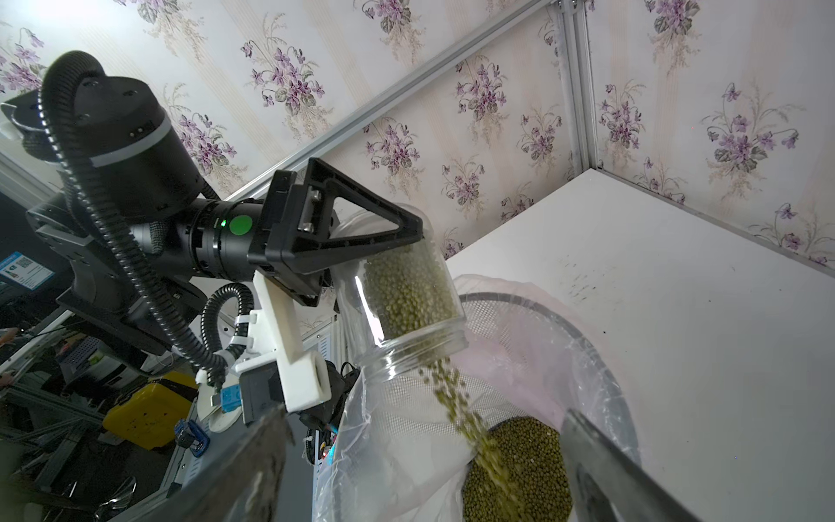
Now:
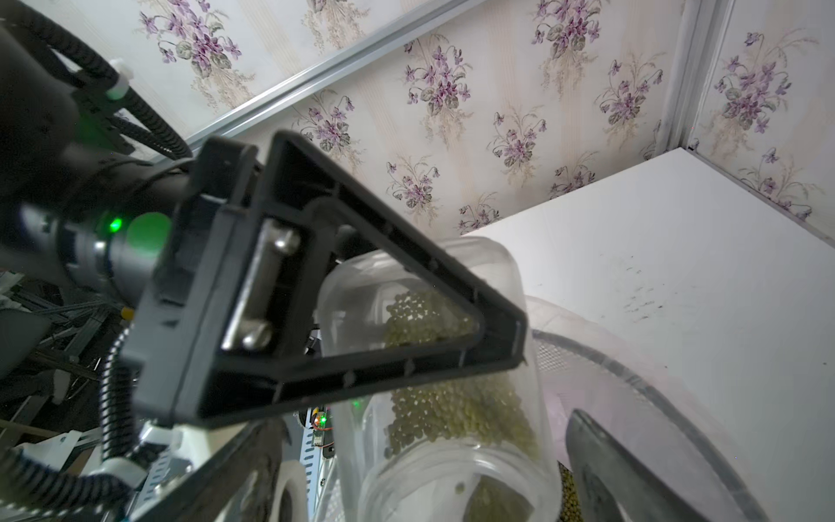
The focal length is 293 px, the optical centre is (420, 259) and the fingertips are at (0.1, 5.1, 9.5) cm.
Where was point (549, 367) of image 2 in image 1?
[486, 318]
